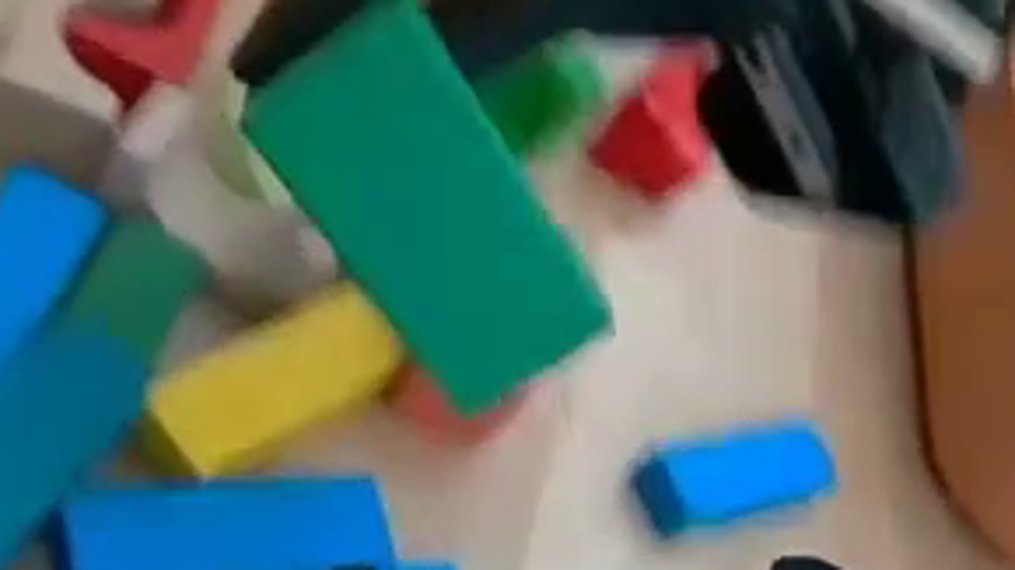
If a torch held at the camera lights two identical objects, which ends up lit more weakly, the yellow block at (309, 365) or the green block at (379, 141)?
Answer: the yellow block
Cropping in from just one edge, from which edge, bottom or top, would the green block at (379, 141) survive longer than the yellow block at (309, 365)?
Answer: bottom
